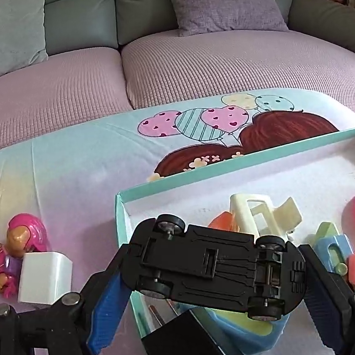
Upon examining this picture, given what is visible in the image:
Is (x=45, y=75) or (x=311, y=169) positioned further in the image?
(x=45, y=75)

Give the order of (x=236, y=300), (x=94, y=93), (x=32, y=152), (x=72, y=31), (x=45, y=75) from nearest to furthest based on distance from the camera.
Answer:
(x=236, y=300) < (x=32, y=152) < (x=94, y=93) < (x=45, y=75) < (x=72, y=31)

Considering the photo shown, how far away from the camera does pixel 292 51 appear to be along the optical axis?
22.04 inches

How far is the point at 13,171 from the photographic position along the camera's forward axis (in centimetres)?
28.5

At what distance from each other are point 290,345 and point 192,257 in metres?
0.114

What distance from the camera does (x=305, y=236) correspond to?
19.0 centimetres

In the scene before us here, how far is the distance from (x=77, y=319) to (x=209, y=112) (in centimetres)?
31.1

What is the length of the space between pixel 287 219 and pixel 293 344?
0.307 feet

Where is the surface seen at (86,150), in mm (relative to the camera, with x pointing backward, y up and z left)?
(-302, 34, 114)

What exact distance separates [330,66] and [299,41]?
0.613ft

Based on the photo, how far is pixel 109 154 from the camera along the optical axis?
291mm

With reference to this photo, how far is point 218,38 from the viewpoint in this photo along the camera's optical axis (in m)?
0.635

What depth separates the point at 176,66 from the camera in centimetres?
49.4

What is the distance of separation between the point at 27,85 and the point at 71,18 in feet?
1.252

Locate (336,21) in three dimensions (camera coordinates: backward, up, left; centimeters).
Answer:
(-69.9, 60.8, -58.1)

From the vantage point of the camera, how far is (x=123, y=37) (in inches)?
32.06

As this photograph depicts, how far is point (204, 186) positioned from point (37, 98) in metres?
0.426

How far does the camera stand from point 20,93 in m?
0.483

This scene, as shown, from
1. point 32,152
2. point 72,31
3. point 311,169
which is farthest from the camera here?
point 72,31

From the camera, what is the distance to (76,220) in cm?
22.7

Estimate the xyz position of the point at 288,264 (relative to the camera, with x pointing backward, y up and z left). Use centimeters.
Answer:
(-9.1, -3.5, -4.4)

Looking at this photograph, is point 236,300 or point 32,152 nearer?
point 236,300

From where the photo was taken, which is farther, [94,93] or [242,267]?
[94,93]
